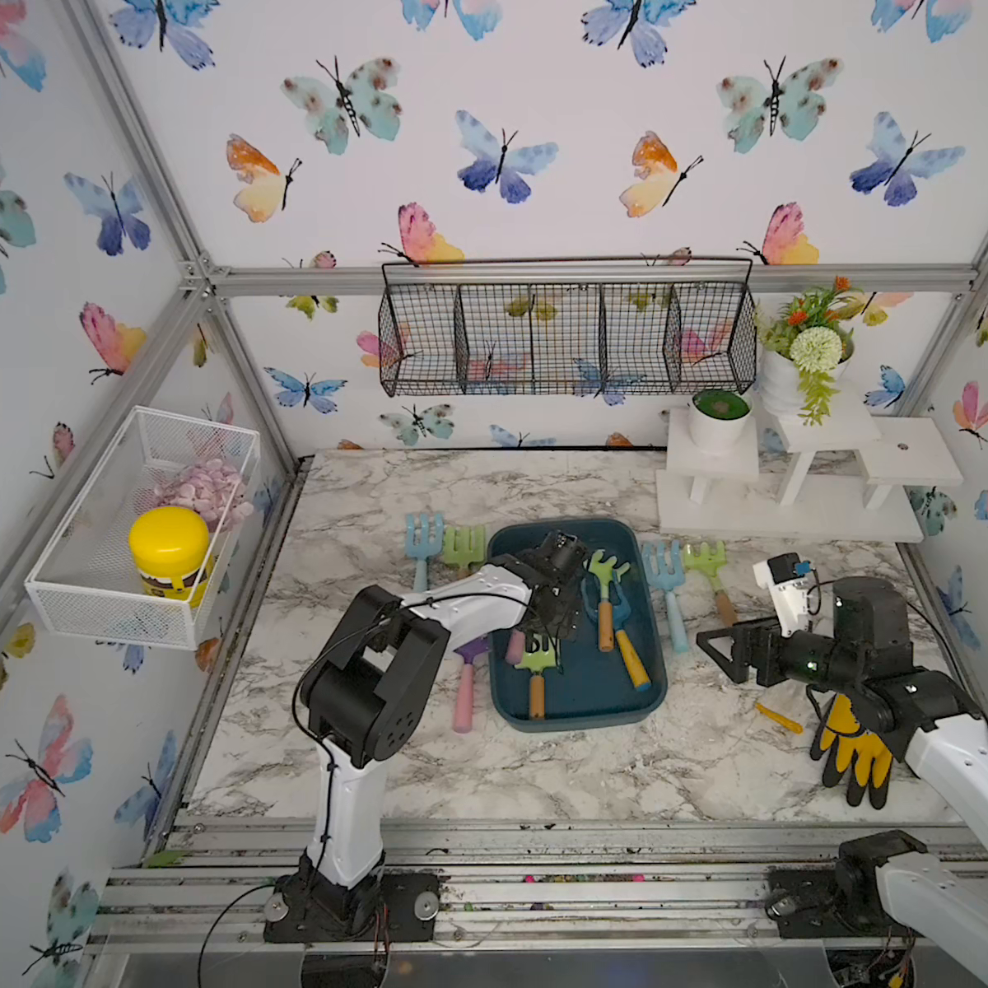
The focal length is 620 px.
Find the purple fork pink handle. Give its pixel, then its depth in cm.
(464, 697), 91.3 cm
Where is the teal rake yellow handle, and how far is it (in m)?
(640, 673), 0.927 m
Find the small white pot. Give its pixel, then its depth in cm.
(718, 418), 96.5 cm
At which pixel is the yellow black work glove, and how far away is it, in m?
(843, 749), 0.861 m
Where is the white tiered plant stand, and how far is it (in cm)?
(839, 477), 122.4 cm
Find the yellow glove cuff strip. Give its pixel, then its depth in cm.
(794, 725), 88.5 cm
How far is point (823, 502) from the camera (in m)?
1.141
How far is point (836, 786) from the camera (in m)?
0.842
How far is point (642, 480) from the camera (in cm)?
120.8
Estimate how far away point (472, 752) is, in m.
0.878
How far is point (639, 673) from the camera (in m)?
0.925
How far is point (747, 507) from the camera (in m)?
1.155
